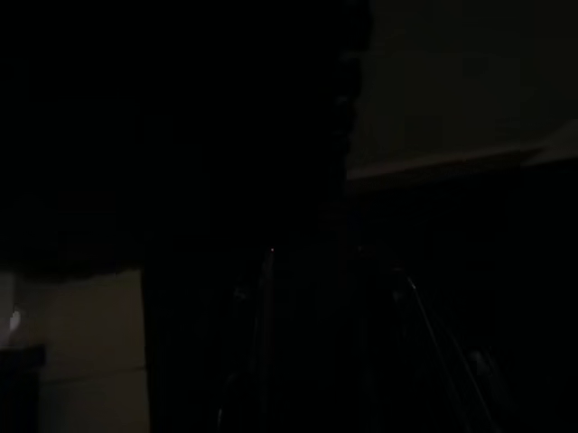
- how far away is point (493, 382) from the camera in this shot
A. 16 mm
B. 69 mm
C. 8 mm
D. 34 mm
- B. 69 mm
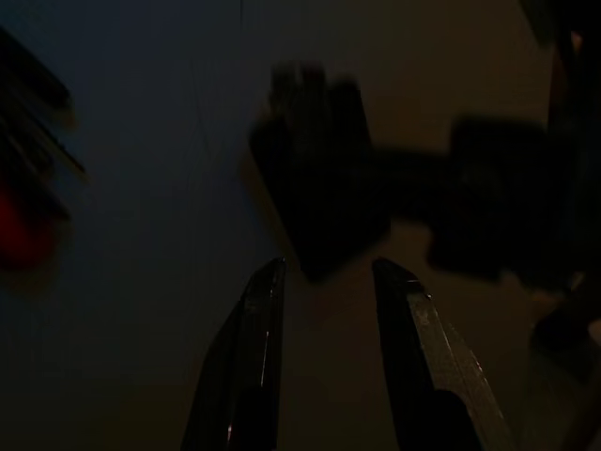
- how far away is point (436, 332) from the camera in this shot
A. 38 mm
B. 153 mm
C. 76 mm
- C. 76 mm
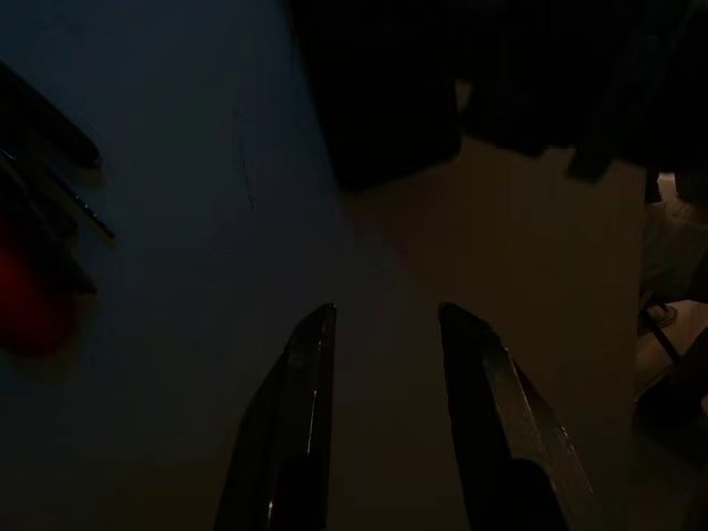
- how far away is point (303, 69) from the camera in this shot
A. 124 mm
B. 294 mm
C. 191 mm
D. 81 mm
- C. 191 mm
